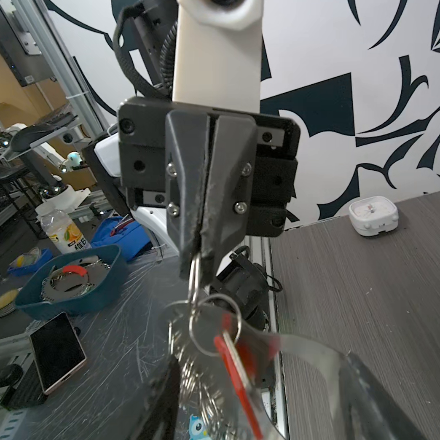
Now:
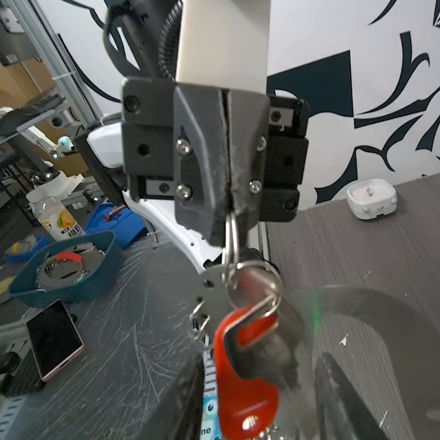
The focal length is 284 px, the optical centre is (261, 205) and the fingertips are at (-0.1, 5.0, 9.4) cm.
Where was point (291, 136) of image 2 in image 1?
[281, 157]
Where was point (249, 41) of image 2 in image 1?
[239, 70]
